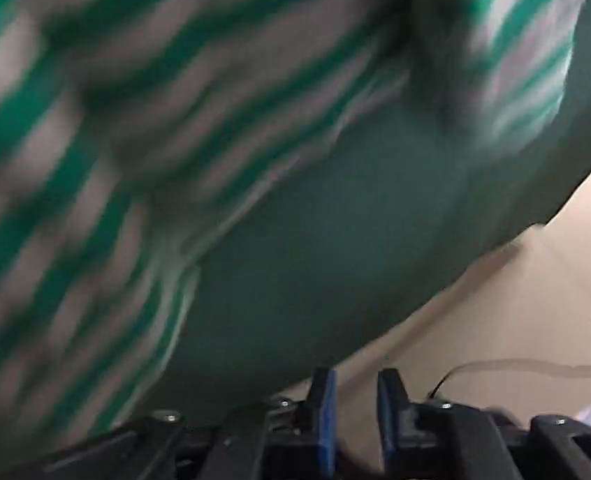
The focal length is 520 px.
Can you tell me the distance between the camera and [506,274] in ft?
2.803

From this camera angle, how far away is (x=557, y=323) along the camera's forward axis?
81.5 cm

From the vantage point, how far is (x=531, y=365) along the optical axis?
2.626 ft

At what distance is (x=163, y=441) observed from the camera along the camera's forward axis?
8.8cm

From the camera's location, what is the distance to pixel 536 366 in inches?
31.41

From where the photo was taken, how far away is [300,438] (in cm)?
9.6

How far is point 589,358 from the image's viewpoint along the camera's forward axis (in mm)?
786

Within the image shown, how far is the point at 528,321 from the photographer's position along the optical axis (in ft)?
2.704
